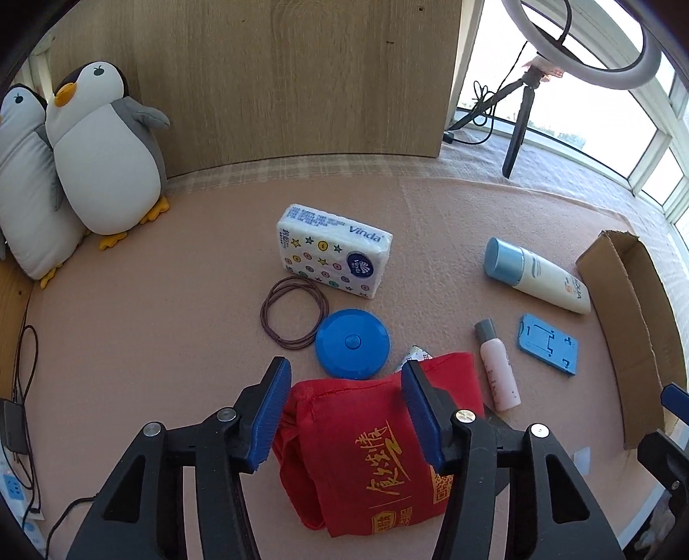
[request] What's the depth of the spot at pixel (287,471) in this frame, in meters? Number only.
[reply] 0.105
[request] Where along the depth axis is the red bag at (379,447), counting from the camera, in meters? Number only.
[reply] 0.102
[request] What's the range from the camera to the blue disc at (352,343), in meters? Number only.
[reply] 0.170
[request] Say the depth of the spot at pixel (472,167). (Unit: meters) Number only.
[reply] 0.311
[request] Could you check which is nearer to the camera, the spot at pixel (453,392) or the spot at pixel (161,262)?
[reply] spot at pixel (453,392)
